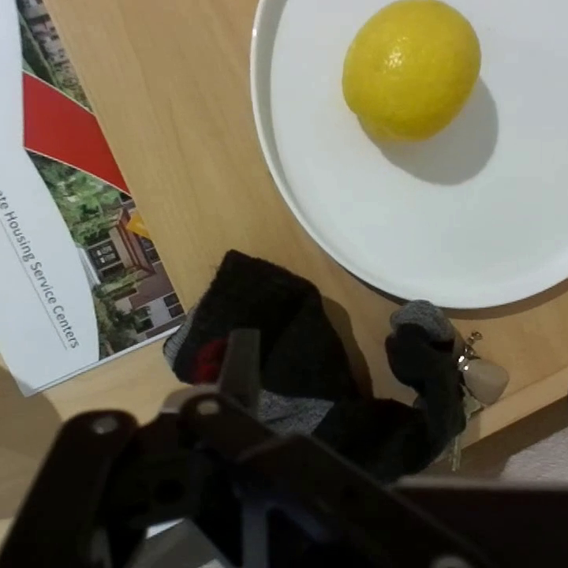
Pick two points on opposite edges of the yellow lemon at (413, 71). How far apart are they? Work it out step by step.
Real size ≈ 6.7 cm
Opposite edges: (342, 71), (479, 71)
Size in pixels = 479 - 342 = 137 px
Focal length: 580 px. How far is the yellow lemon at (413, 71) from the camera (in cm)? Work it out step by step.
Depth = focal length × real size / size in pixels = 580 × 6.7 / 137 = 28.4 cm
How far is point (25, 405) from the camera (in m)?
0.35
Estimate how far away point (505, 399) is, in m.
0.39
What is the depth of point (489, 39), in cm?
34.2
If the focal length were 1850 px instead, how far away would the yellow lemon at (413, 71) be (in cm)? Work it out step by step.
Depth = focal length × real size / size in pixels = 1850 × 6.7 / 137 = 90.5 cm
